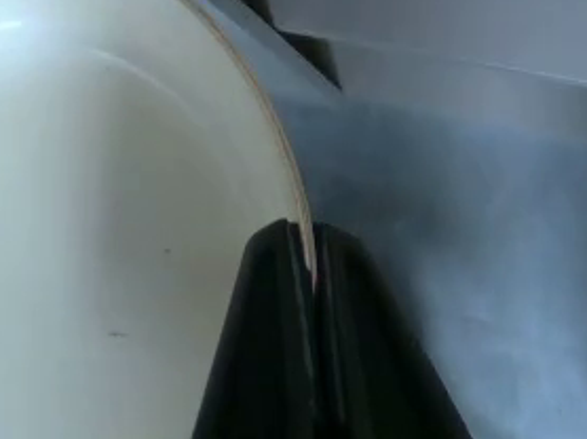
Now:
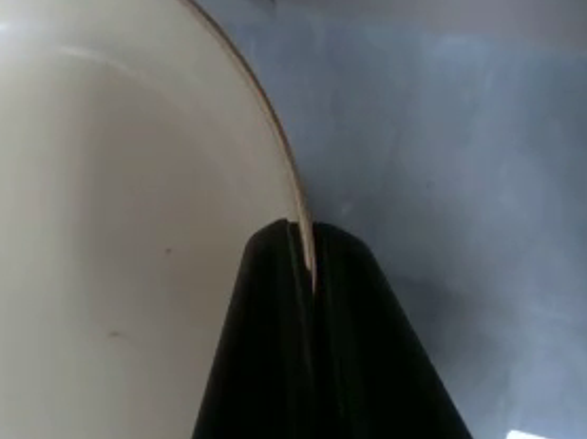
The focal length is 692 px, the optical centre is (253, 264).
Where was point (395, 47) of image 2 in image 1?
[434, 125]
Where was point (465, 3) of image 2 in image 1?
[488, 103]
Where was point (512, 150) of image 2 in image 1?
[523, 210]
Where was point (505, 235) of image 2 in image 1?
[516, 276]
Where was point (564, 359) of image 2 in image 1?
[560, 377]
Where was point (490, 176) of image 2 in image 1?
[505, 229]
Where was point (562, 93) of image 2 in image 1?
[564, 168]
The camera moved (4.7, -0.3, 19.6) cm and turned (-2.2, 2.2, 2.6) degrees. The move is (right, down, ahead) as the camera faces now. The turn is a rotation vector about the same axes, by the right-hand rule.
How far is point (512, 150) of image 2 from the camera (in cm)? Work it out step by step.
Same point in image 1: (523, 210)
Lens distortion: small
Corrected for the turn = (523, 210) rotated by (2.2, -2.2, -2.6) degrees = (491, 173)
Disparity in y = 173 - 150 = 23 px
Pixels from centre = 173 - 264 = -91 px
Depth = (focal length * move down - pixels from centre * move ahead) / disparity = (692 * (-0.3) - (-91) * 19.6) / 23 = (-207.6 - (-1783.6)) / 23 = 1576 / 23 = 68.5 cm
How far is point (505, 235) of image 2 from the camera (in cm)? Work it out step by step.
Same point in image 1: (516, 276)
Lens distortion: small
Corrected for the turn = (516, 276) rotated by (2.2, -2.2, -2.6) degrees = (486, 238)
Disparity in x = 486 - 505 = -19 px
Pixels from centre = 486 - 253 = 233 px
Depth = (focal length * move right - pixels from centre * move ahead) / disparity = (692 * 4.7 - 233 * 19.6) / (-19) = (3252.4 - 4566.8) / (-19) = -1314.4 / (-19) = 69.2 cm
